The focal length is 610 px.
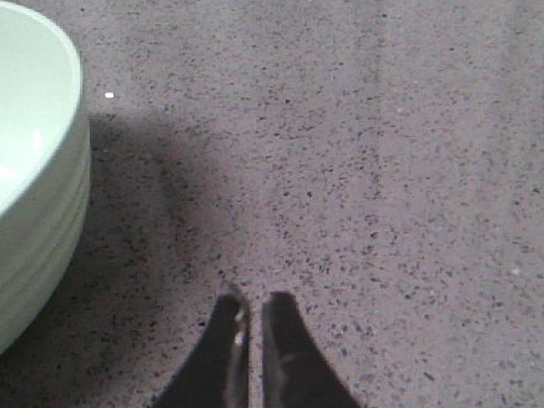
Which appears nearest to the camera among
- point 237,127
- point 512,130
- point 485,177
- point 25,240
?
point 25,240

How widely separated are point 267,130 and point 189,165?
4.9 cm

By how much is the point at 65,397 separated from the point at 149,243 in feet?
0.25

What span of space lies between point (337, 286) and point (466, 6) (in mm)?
245

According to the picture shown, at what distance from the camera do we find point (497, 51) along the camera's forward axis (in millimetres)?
367

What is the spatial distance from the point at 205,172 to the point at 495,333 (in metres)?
0.16

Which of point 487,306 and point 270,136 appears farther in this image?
point 270,136

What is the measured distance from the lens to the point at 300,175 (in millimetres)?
307

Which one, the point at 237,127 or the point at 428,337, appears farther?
the point at 237,127

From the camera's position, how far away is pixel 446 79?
0.35m

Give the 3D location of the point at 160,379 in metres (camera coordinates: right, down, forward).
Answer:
(-0.042, 0.066, 0.233)

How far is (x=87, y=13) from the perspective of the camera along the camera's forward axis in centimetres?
45.1

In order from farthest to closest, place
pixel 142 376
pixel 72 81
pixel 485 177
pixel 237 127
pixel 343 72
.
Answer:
1. pixel 343 72
2. pixel 237 127
3. pixel 485 177
4. pixel 142 376
5. pixel 72 81

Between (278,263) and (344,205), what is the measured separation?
0.150 ft

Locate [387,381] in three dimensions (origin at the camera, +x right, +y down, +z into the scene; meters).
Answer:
(0.041, 0.063, 0.226)

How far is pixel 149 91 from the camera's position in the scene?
0.37m

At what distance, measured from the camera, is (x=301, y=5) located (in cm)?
43.1

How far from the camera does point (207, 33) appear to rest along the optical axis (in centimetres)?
41.6

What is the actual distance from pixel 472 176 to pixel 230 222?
11.7 cm

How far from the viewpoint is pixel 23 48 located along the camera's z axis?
25.8 centimetres

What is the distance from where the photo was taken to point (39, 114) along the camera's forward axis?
269mm

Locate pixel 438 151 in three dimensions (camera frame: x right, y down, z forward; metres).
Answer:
(0.084, -0.027, 0.310)

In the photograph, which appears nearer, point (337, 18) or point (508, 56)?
point (508, 56)
